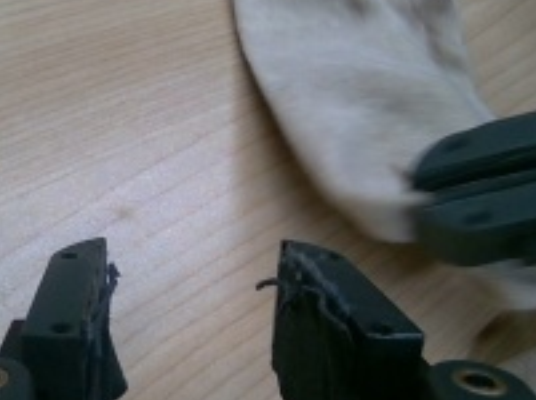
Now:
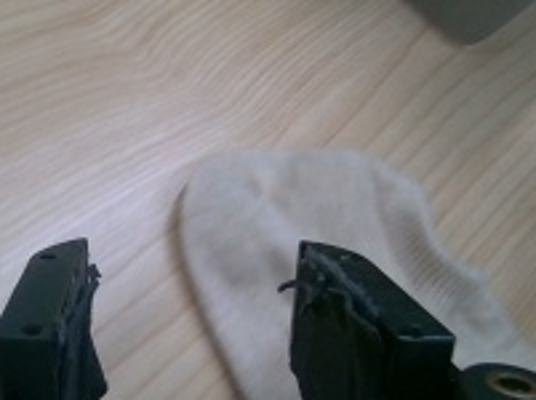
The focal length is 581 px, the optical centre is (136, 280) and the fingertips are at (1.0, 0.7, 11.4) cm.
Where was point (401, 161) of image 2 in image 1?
[498, 87]
